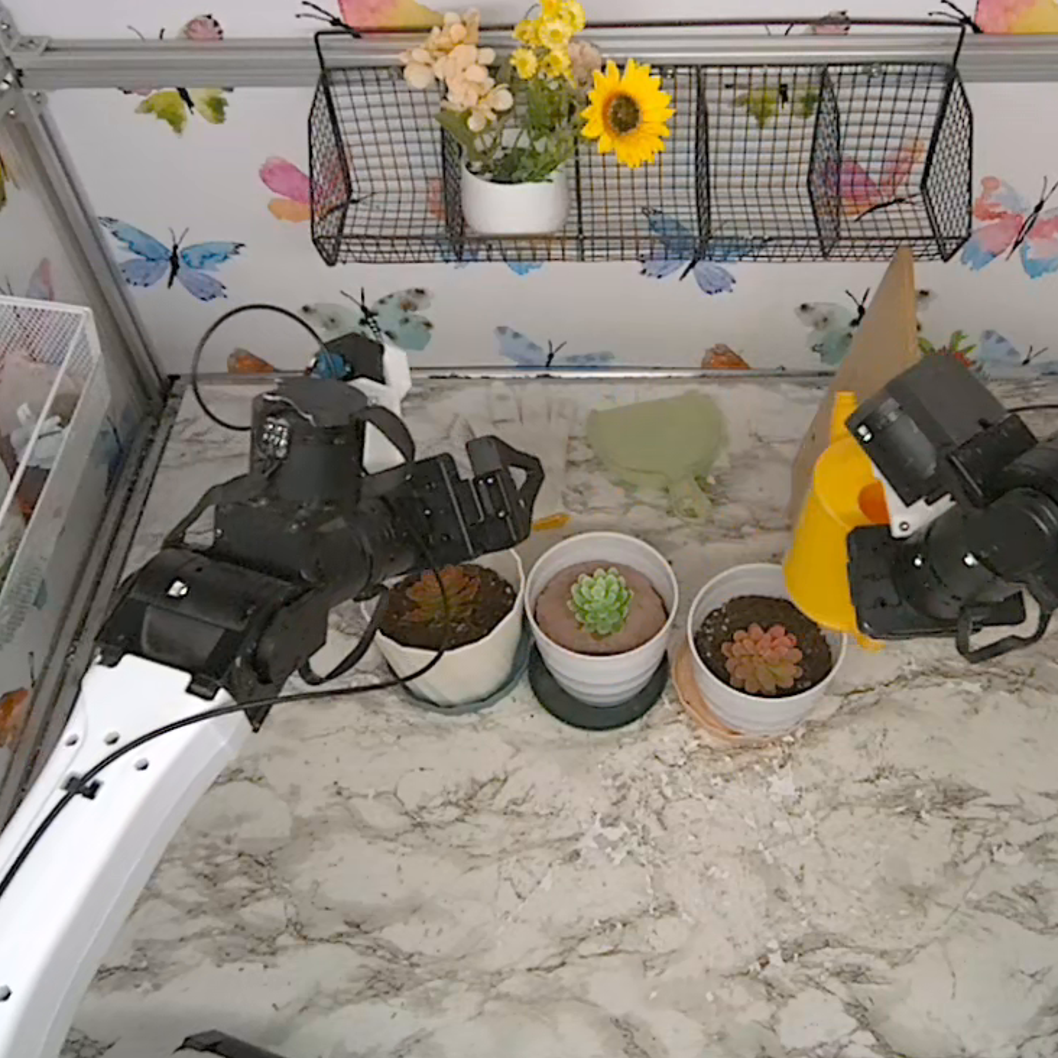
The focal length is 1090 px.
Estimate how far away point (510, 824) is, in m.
0.911
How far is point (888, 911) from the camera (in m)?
0.865
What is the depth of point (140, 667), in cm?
47.8
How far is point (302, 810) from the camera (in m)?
0.922
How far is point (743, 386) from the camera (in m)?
1.251
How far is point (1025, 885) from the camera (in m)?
0.879
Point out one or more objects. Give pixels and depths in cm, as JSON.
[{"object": "green leaf-shaped dish", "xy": [675, 443], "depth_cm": 118.9}, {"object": "white pot artificial flowers", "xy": [523, 109], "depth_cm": 87.6}, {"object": "white pot green succulent", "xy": [603, 604], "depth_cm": 91.7}, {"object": "dark green pot saucer", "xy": [587, 714], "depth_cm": 95.6}]
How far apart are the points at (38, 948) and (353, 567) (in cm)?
23.1
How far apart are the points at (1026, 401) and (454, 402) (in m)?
0.642
